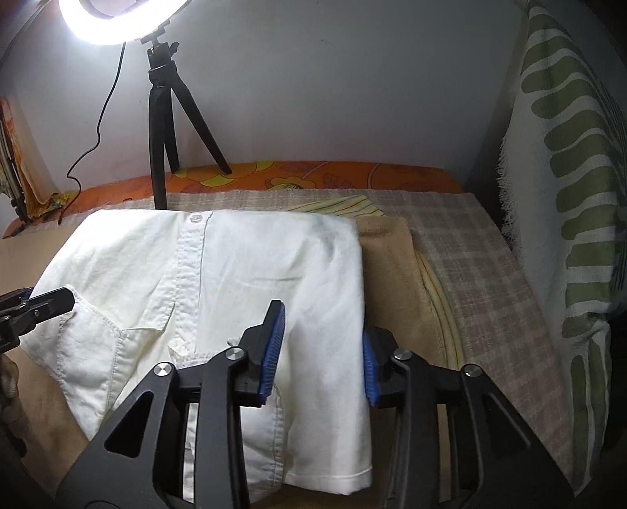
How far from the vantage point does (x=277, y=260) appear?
15.5cm

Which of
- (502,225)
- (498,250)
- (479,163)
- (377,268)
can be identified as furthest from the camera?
(479,163)

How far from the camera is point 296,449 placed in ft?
0.268

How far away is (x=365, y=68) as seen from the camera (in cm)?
23.2

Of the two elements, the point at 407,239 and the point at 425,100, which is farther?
the point at 425,100

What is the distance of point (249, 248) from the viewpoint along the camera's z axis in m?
0.165

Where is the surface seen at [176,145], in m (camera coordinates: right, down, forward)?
(-0.192, -0.147, 0.275)

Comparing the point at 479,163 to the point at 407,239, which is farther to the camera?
the point at 479,163

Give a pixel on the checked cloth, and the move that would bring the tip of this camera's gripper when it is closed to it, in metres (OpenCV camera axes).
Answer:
(489, 266), offset (0.195, -0.017, 0.084)

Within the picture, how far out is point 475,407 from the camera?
4.8 cm

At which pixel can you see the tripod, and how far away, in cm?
(161, 129), 19.0 cm

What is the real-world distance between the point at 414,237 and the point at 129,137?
402 mm

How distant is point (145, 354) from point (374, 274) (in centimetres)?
18.4

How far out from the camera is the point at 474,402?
50 mm

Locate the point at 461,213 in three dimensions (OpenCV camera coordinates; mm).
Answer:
(196, -47, 269)

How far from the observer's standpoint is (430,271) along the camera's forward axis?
20.0cm

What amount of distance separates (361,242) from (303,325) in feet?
0.366

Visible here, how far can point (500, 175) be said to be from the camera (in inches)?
10.79

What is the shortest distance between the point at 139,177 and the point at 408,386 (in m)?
0.423
